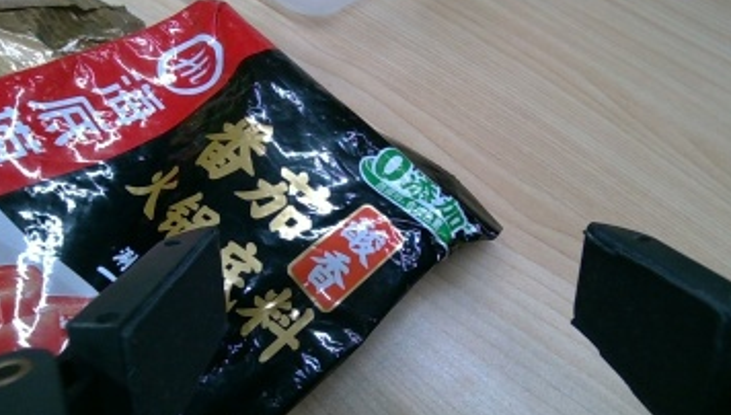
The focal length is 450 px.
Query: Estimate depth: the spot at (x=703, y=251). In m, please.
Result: 0.195 m
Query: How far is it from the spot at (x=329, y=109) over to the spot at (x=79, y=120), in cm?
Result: 8.2 cm
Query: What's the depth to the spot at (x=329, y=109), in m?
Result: 0.153 m
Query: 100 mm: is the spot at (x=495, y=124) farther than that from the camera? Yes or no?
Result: yes
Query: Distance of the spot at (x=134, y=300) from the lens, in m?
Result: 0.063 m
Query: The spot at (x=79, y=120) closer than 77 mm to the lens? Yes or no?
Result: no
